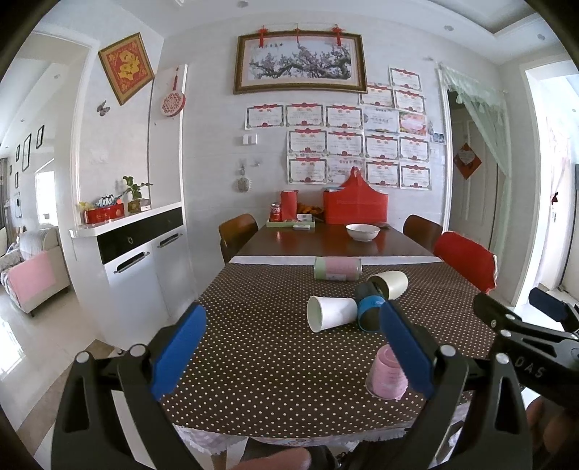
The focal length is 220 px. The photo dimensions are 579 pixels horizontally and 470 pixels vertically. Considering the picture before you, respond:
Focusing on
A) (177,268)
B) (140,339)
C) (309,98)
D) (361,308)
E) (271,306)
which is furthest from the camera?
(177,268)

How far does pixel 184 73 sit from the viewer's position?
1287 millimetres

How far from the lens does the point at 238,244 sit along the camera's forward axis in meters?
1.122

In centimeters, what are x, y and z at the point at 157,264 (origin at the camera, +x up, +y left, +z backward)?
(-15.3, 88.9, -128.5)

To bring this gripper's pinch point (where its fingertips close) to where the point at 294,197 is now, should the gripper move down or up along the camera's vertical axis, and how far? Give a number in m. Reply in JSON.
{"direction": "up", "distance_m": 0.327}

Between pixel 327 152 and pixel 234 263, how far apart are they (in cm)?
109.3

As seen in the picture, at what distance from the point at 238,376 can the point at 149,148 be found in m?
1.899

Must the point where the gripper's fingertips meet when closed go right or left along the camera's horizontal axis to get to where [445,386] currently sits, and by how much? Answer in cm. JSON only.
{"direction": "right", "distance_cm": 5.0}

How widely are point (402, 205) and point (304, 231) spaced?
2.809 feet

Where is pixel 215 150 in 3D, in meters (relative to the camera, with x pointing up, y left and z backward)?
(0.686, 0.567, -1.505)

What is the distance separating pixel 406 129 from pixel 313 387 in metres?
1.732

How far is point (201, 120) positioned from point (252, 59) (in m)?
0.626

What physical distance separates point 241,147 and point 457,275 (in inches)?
59.85

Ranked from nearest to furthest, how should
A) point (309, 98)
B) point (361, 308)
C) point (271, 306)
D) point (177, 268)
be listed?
point (361, 308), point (271, 306), point (309, 98), point (177, 268)

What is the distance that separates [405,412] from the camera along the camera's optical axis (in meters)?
0.217

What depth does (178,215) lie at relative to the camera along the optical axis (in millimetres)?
1560

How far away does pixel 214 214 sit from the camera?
5.404 feet

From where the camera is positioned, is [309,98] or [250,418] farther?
[309,98]

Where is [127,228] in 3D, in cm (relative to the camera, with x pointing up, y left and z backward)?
(7.5, 90.5, -99.3)

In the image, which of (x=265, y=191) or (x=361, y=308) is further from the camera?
(x=265, y=191)

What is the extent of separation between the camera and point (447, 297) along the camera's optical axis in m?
0.498

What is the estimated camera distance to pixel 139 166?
142.4 centimetres

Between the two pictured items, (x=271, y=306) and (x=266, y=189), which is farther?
(x=266, y=189)

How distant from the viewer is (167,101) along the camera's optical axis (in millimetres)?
1325

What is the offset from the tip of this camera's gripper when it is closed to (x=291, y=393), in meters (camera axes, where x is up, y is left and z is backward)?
(-0.192, 0.000, -0.147)

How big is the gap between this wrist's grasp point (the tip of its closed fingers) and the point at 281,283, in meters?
0.512

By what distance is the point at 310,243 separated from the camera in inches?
40.11
